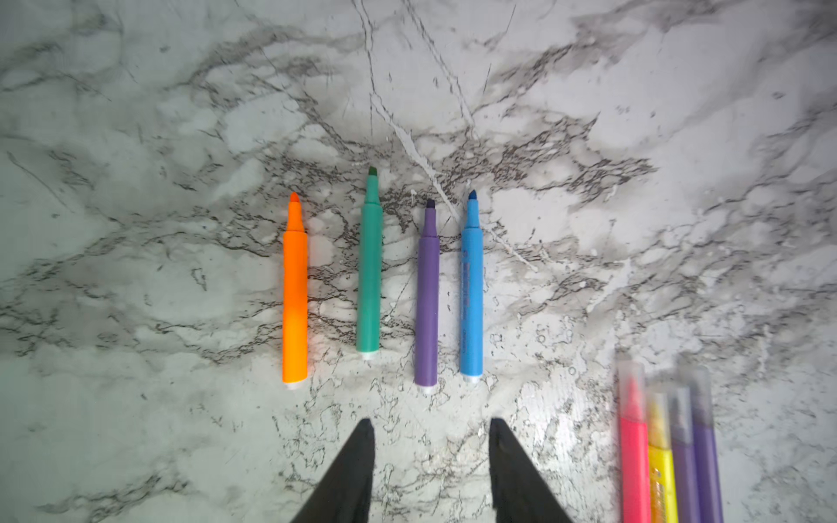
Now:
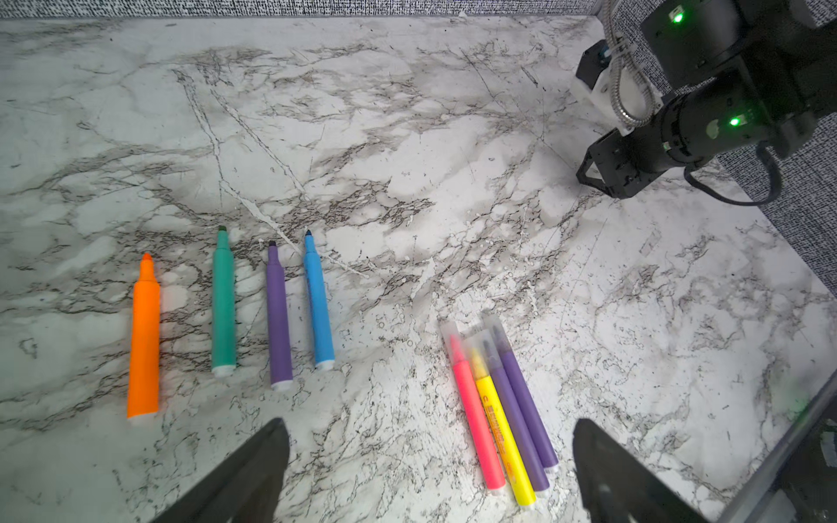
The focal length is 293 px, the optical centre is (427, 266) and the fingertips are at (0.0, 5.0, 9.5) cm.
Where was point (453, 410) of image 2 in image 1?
[605, 465]
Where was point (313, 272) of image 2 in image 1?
[473, 257]
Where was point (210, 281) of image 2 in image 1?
[356, 239]
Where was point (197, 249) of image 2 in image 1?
[344, 192]
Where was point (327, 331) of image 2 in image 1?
[479, 336]
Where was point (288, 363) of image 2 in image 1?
[433, 365]
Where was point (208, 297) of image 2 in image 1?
[353, 258]
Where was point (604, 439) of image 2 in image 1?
out of view
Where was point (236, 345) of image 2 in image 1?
[379, 324]
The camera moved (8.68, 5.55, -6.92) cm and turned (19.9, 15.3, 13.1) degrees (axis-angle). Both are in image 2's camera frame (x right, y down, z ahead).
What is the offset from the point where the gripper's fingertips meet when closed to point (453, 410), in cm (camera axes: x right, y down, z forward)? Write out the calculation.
In image 1: (605, 465)
Lens distortion: small
Corrected for the turn = (605, 465) rotated by (-19.9, -15.3, -13.1) degrees = (605, 559)
Parallax in x = 605 - 453 = 152 px
Pixels from centre = 605 - 427 = 178 px
Depth = (focal length * move right - pixels from centre * move ahead) / parallax = (293 * 8.68 - 178 * (-6.92)) / 152 = (2543.24 - (-1231.76)) / 152 = 3775 / 152 = 24.8 cm
Right of the camera ~ 2.1 cm
Down from the camera ~ 11.5 cm
Offset = (right, down, depth) - fingertips = (2.1, 11.5, 24.8) - (0.0, 5.0, 9.5) = (2.1, 6.5, 15.3) cm
Between the fingers? no
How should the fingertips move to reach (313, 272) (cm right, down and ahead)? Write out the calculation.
In image 1: (473, 257)
Lens distortion: small
Corrected for the turn = (473, 257) rotated by (-19.9, -15.3, -13.1) degrees = (403, 360)
Parallax in x = 403 - 313 = 90 px
Pixels from centre = 403 - 427 = -24 px
Depth = (focal length * move right - pixels from centre * move ahead) / parallax = (293 * 8.68 - (-24) * (-6.92)) / 90 = (2543.24 - 166.08) / 90 = 2377.16 / 90 = 26.4 cm
Right of the camera = (x - centre x) * depth / focal length = (313 - 427) * 26.4 / 293 = -10.3 cm
Down from the camera = (y - centre y) * depth / focal length = (272 - 266) * 26.4 / 293 = 0.5 cm
Offset = (right, down, depth) - fingertips = (-10.3, 0.5, 26.4) - (0.0, 5.0, 9.5) = (-10.3, -4.5, 16.9) cm
Between the fingers? no
